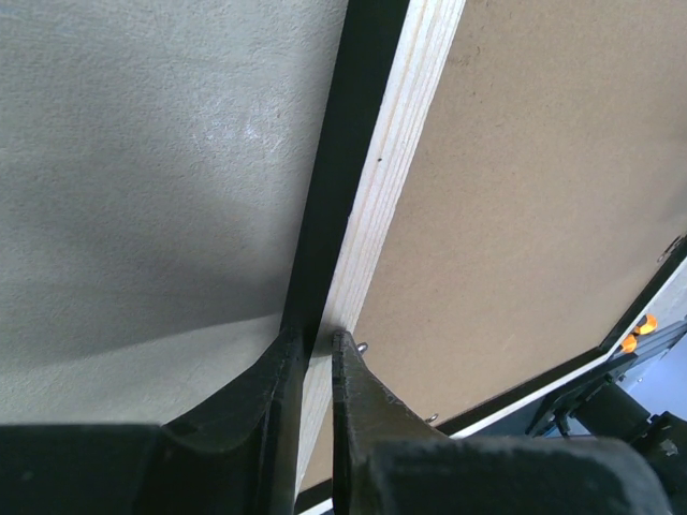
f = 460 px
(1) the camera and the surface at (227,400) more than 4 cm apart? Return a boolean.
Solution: true
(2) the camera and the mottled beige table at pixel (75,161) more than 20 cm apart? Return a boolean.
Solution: false
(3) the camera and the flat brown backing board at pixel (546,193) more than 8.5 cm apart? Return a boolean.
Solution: true
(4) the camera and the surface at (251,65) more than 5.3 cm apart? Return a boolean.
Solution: true
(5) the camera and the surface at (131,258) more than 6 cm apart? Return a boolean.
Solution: true
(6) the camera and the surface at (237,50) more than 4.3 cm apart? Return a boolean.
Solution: true
